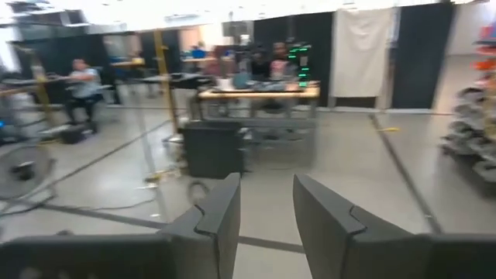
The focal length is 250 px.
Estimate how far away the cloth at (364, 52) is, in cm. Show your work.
Physical span ≈ 64.2 cm
Edges: (334, 50), (388, 54)
Span in pixels = √((388 - 334)² + (54 - 50)²) = 54 px
Distance from the camera = focal length × physical span / span in pixels = 250 × 64.2 / 54 = 297.2 cm
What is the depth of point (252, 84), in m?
2.27
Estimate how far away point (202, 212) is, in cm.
6.8
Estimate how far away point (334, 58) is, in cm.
312.4
